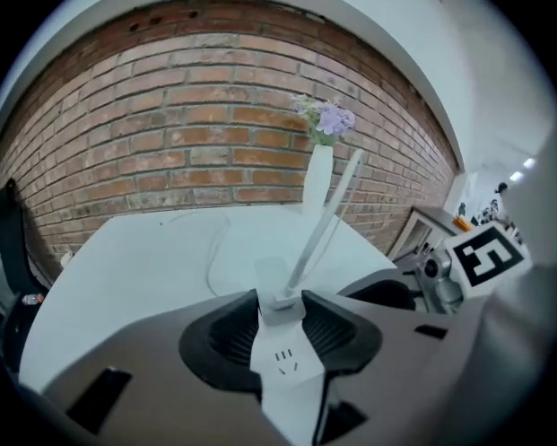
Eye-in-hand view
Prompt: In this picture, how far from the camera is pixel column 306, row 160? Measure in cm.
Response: roughly 43.0 centimeters

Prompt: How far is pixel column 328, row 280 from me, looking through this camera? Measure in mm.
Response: roughly 222 millimeters

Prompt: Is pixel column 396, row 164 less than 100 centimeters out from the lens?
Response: yes

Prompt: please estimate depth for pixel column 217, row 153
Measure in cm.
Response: roughly 34.4 centimeters

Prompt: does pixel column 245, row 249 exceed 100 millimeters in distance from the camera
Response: yes

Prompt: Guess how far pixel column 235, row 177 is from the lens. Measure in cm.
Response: roughly 39.3 centimeters

